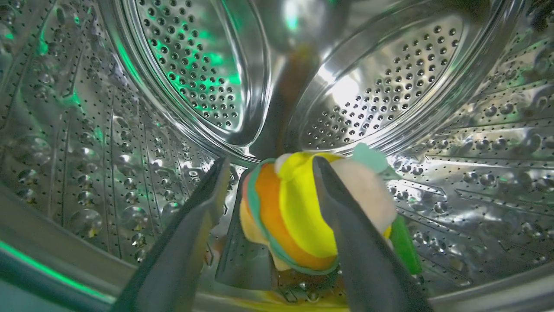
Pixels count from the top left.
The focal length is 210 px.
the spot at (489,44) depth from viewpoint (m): 0.274
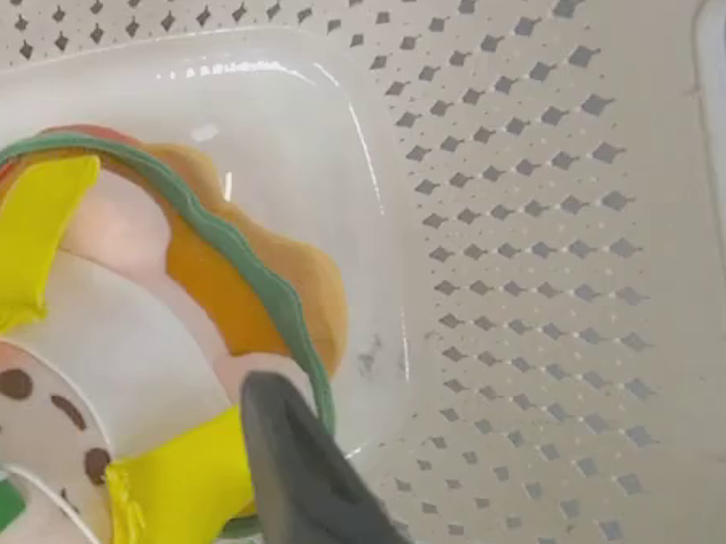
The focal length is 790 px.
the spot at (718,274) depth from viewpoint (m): 0.231
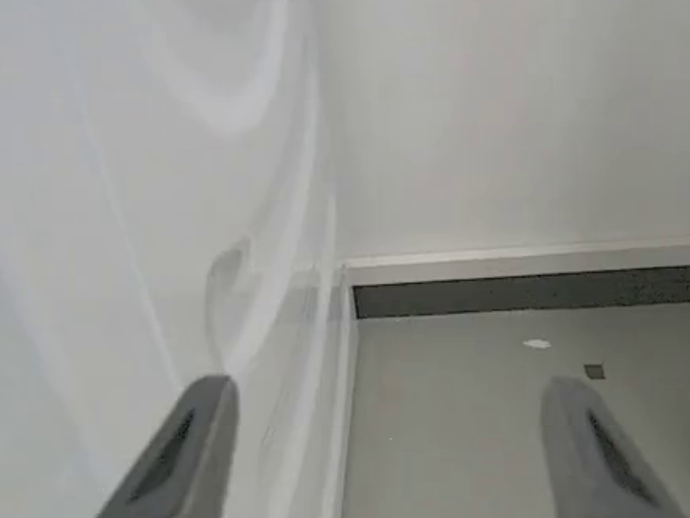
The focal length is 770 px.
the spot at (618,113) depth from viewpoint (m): 0.666
